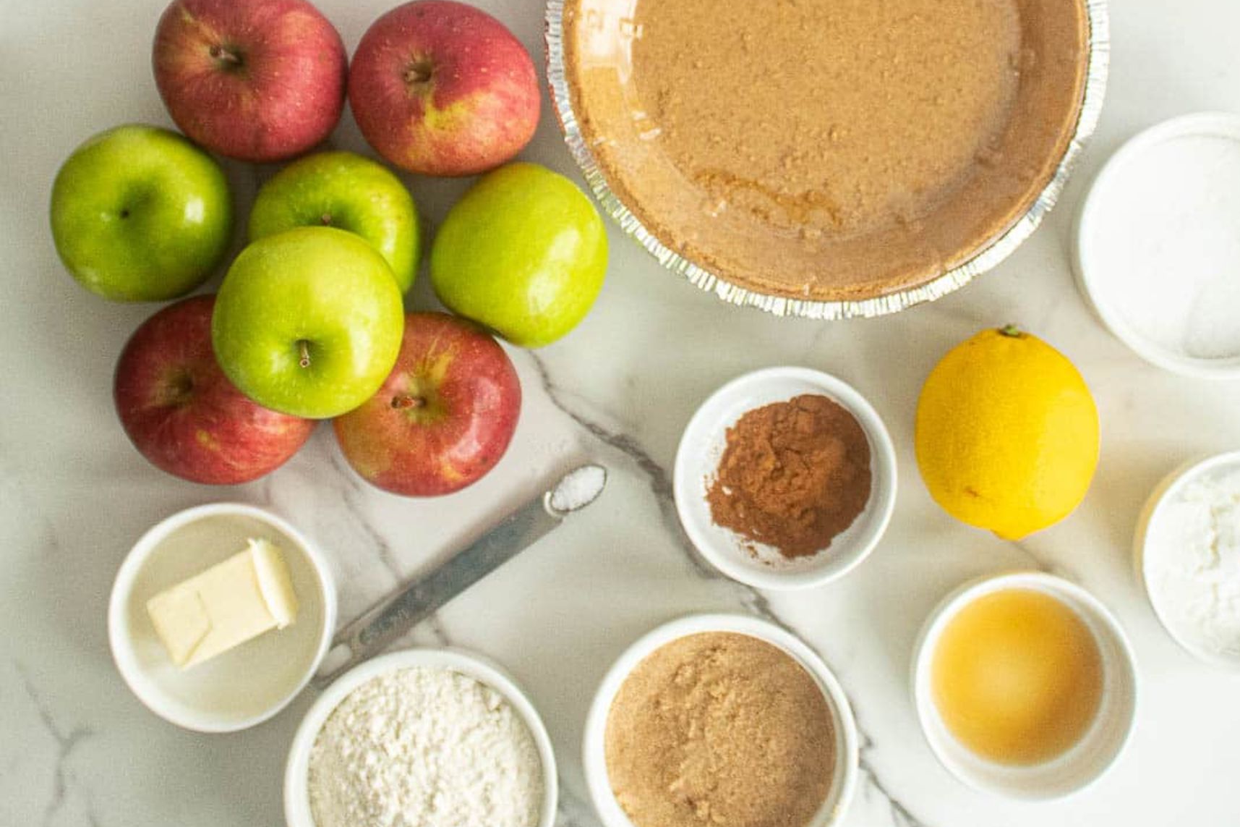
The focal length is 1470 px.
Prompt: The small bowl of butter at pixel <221, 617>: how wide?
A) 0.19 m
B) 0.39 m
C) 0.09 m
D) 0.04 m
Response: C) 0.09 m

Prompt: Verify: width of the bowl of ground cinnamon at pixel <784, 478> > 0.06 m?
A) No
B) Yes
Response: B) Yes

Prompt: What's the camera's distance to the bowl of ground cinnamon at pixel <784, 478>?
A) 0.93 m
B) 0.57 m
Response: B) 0.57 m

